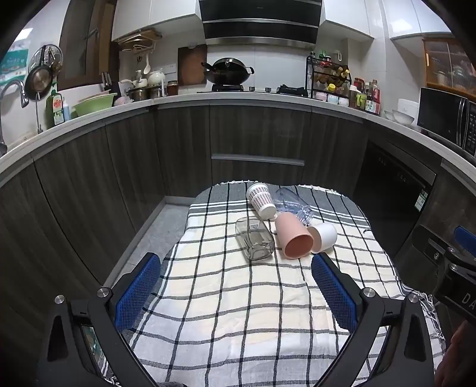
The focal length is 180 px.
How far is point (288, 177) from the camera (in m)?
1.165
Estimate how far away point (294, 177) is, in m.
1.159
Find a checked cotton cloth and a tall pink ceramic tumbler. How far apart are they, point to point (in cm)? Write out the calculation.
Checked cotton cloth: at (222, 319), depth ≈ 27.8 cm
Tall pink ceramic tumbler: at (296, 242), depth ≈ 39.6 cm
Difference across the image ≈ 20.1 cm
Depth difference = 39.6 - 27.8 = 11.8 cm
Straight-line distance = √(difference across the image² + depth difference²) = √(20.1² + 11.8²) = 23.3 cm
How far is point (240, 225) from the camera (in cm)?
46.5
